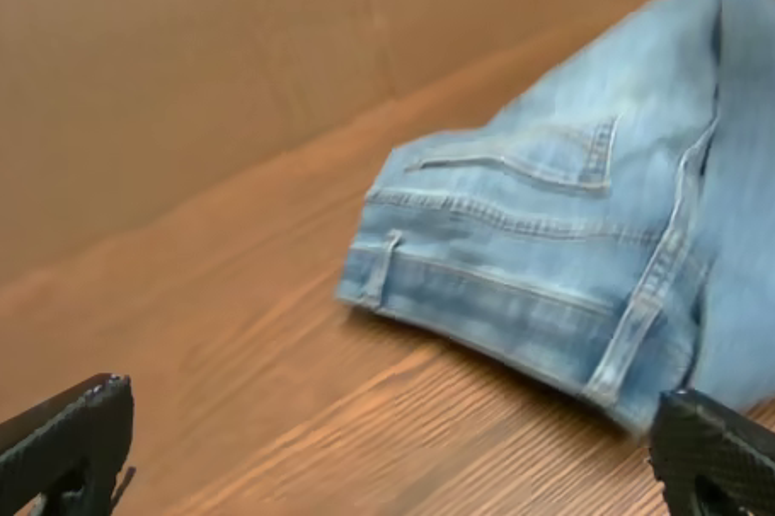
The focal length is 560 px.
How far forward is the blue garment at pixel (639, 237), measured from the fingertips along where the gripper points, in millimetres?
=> 179
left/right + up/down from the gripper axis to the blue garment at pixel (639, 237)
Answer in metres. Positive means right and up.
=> [0.125, -0.066]
